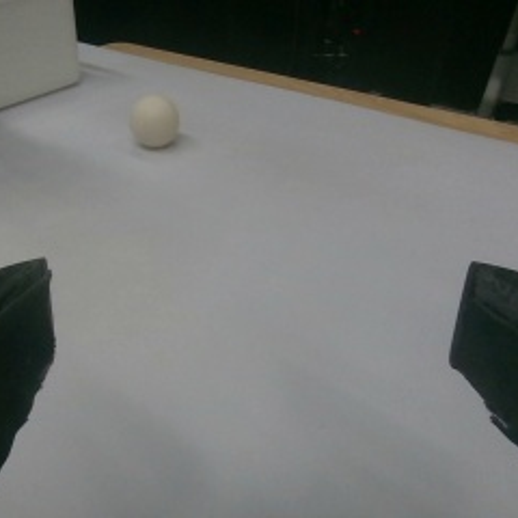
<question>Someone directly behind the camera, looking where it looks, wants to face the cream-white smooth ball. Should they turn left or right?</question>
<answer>left</answer>
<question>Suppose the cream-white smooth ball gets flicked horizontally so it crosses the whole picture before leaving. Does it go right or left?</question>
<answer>right</answer>
